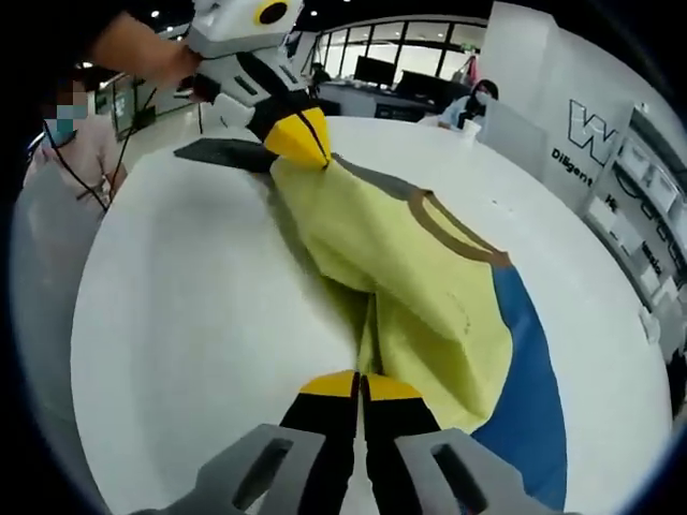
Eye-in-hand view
Query: Has the grey sleeve at (x=231, y=153) got more than 10 cm of space between it and the camera?
Result: yes
Query: the depth at pixel (x=172, y=258)?
Result: 14.7 cm
Query: In terms of distance from the camera, does pixel (x=360, y=444) exceed pixel (x=483, y=172)?
Result: no
Query: Give me the range from the camera to pixel (x=448, y=382).
Result: 10.5 cm
Query: I want to know how far pixel (x=452, y=392) is from the camera.
Result: 10.7 cm
Query: Please give distance of the grey sleeve at (x=231, y=153) from pixel (x=448, y=382).
Result: 39.2 cm
Query: Of pixel (x=370, y=268) and pixel (x=453, y=256), which is a longer way from the camera?
Result: pixel (x=453, y=256)
